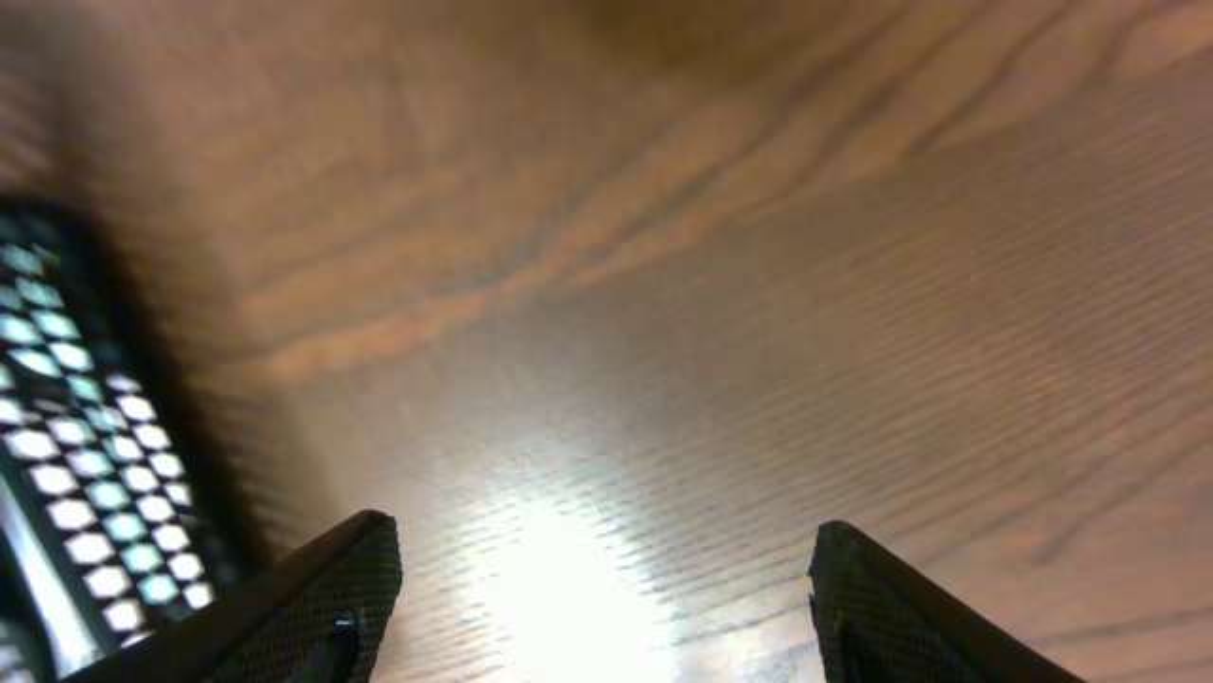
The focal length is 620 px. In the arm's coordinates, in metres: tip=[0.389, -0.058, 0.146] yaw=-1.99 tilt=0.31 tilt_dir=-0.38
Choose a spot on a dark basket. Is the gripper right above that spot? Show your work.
Dark basket: at (76, 473)
Going straight down, the gripper lands at: (608, 377)
Error right in the image ~ -0.173 m
Error up in the image ~ -0.022 m
Image right, in the arm's axes = (cos(yaw), sin(yaw)) = (cos(-1.99), sin(-1.99)) = (-0.407, -0.913)
Image up, in the arm's axes = (-sin(yaw), cos(yaw)) = (0.913, -0.407)
Move = error right * image right + error up * image up = -0.173 * (-0.407, -0.913) + (-0.022) * (0.913, -0.407) = (0.050, 0.167) m
Goal = tip + move = (0.389, -0.058) + (0.050, 0.167) = (0.439, 0.109) m
Length of the move = sqrt(0.050**2 + 0.167**2) = 0.174 m
Lined up (within 0.02 m)? 0.174 >= 0.02, so no
